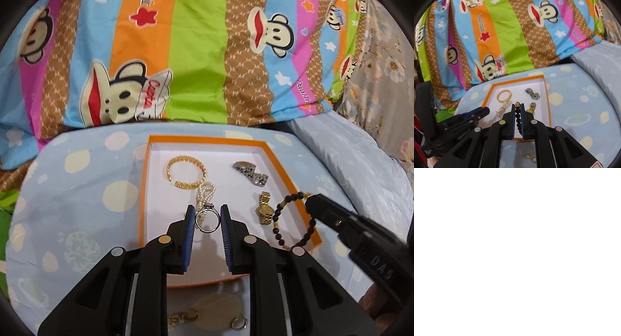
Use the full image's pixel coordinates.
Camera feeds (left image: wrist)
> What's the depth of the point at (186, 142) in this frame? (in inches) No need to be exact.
10
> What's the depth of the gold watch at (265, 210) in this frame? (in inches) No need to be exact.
8
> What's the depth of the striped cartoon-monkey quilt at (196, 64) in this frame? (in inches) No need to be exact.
12
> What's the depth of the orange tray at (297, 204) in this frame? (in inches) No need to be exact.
8
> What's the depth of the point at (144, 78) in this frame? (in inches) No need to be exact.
11
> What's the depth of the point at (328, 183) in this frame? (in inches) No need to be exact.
11
